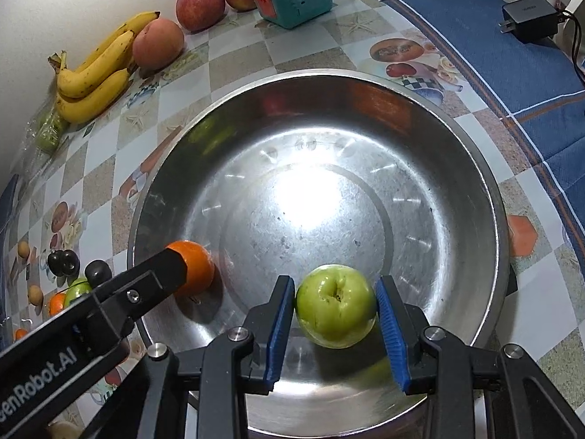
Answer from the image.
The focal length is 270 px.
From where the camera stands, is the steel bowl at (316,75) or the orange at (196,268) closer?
the orange
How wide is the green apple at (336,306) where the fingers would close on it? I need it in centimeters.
3.3 cm
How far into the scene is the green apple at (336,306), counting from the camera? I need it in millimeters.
102 mm
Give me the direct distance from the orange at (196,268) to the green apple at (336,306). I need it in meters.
0.096 m
